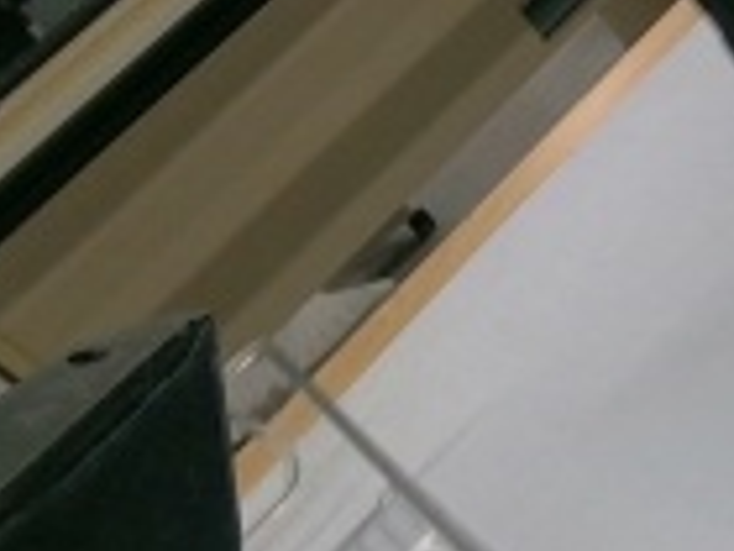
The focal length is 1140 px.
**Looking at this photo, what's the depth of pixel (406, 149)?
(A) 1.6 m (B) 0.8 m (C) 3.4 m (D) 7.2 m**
(A) 1.6 m

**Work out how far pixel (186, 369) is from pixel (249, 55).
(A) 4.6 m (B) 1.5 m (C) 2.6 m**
(B) 1.5 m

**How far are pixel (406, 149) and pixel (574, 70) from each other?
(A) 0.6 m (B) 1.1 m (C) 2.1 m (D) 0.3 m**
(A) 0.6 m

